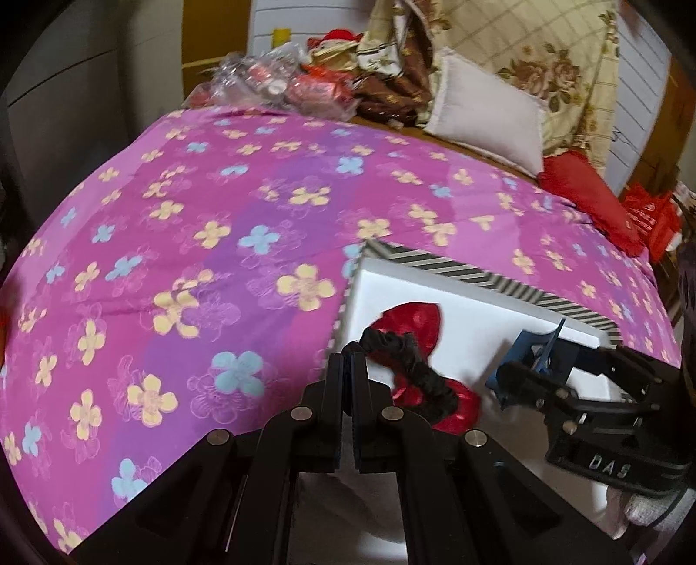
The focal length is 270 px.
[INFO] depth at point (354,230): 10.6in.
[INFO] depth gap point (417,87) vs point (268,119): 4.3in.
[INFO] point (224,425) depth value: 5.6in.
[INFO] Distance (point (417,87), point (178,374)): 32.7in.
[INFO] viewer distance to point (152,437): 4.9in.
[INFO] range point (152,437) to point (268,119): 22.9in.
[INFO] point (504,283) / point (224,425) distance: 9.7in.
